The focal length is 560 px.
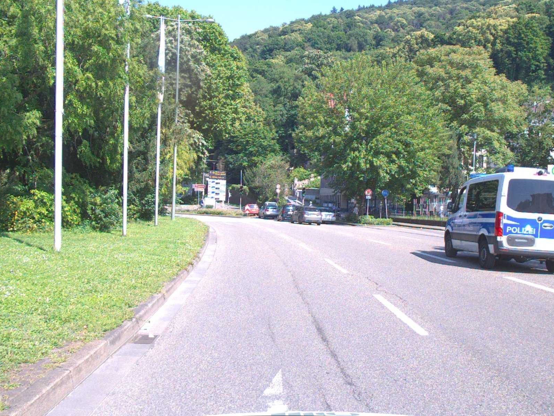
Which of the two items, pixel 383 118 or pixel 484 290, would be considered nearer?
pixel 484 290

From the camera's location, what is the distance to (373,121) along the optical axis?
49.0 metres

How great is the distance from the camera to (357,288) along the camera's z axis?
1015 centimetres

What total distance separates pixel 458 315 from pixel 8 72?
15.2m

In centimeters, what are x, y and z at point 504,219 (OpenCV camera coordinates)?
(534, 26, 1304)

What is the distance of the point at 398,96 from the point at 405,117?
382 centimetres

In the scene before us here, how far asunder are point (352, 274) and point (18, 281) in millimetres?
6828

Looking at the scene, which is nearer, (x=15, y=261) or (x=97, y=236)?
(x=15, y=261)

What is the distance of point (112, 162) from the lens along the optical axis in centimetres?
2118

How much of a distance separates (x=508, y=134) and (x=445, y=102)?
1475cm

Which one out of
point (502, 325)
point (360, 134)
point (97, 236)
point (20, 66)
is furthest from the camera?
point (360, 134)

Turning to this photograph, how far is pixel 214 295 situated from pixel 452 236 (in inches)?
400

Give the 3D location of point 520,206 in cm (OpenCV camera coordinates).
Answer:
(585, -3, 1336)

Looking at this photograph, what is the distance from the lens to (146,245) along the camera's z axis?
51.9 feet

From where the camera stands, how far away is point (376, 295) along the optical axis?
9444mm

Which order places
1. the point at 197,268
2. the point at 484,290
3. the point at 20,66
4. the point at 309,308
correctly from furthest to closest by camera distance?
the point at 20,66 > the point at 197,268 > the point at 484,290 > the point at 309,308

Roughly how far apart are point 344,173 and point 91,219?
3169 centimetres

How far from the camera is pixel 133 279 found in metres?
9.12

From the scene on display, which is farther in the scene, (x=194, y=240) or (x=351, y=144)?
(x=351, y=144)

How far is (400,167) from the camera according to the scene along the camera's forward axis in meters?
49.3

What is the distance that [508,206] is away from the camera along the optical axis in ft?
42.9

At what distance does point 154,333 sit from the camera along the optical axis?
6.85 meters

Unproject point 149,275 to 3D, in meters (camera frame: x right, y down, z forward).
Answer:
(-2.24, 1.12, 9.85)
